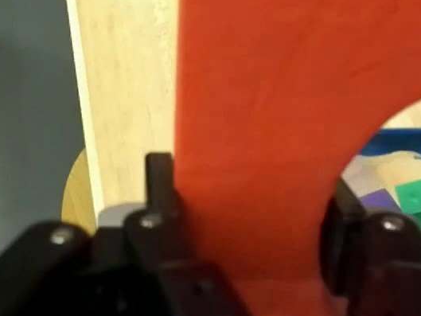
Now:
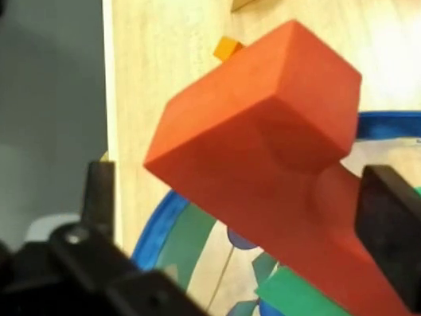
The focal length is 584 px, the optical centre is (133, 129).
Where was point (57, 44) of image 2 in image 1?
[19, 45]
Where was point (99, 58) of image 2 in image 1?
[63, 56]
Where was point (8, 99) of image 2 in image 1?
out of view
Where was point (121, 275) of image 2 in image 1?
on the gripper
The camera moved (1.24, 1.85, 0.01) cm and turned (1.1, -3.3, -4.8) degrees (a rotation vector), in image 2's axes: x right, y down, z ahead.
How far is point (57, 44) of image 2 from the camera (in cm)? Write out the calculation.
Same point in image 1: (19, 45)
Lens distortion: small
Corrected for the turn = (19, 45) rotated by (-1.1, 3.3, 4.8) degrees = (61, 49)
Parallax in y = 49 - 44 = 5 px, too small to triangulate
Estimated depth ≈ 239.1 cm
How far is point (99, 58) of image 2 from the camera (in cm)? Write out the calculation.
Same point in image 1: (63, 56)
Lens distortion: small
Corrected for the turn = (63, 56) rotated by (-1.1, 3.3, 4.8) degrees = (103, 64)
Parallax in y = 64 - 58 = 6 px, too small to triangulate
Estimated depth ≈ 215.7 cm
